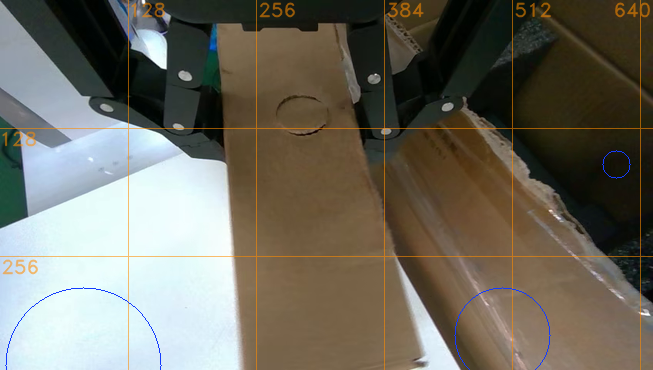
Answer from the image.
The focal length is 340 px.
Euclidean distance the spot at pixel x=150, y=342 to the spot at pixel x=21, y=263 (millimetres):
183
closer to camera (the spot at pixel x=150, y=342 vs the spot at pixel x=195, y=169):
spot at pixel x=150, y=342
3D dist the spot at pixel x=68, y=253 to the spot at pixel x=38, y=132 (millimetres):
665
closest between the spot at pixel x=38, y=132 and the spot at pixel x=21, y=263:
spot at pixel x=21, y=263
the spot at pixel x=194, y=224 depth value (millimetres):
374
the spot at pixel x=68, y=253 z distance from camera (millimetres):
366
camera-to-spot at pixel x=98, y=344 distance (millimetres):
319
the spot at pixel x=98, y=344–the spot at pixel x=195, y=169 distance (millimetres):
202
